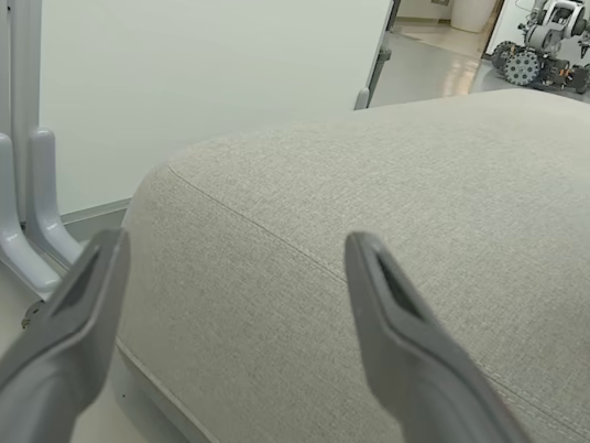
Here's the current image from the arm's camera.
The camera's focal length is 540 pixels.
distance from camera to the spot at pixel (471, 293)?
Roughly 40.9 cm
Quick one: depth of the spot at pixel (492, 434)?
Roughly 7.0 cm
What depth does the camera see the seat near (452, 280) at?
Roughly 41.9 cm
